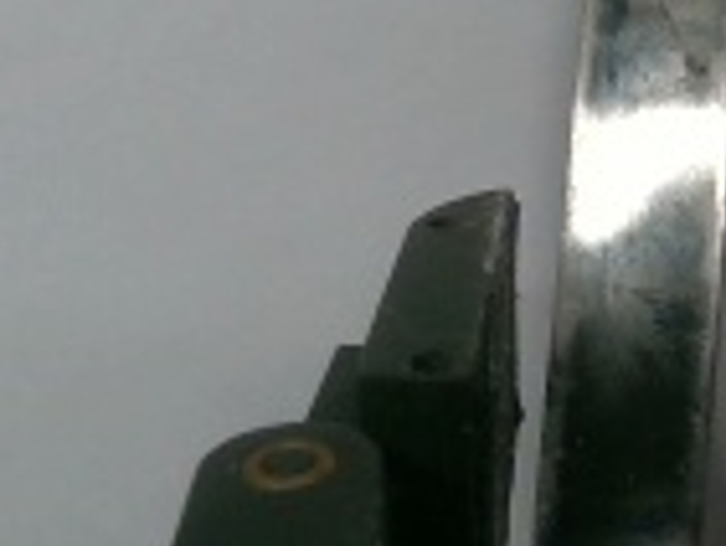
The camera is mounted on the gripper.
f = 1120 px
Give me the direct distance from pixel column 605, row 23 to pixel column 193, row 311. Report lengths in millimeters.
62 mm
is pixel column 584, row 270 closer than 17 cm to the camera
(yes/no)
yes
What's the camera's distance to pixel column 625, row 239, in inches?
4.2 in
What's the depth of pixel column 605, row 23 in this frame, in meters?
0.111 m
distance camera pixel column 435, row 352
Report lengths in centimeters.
7.3 cm
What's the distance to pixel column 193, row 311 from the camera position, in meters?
0.143 m
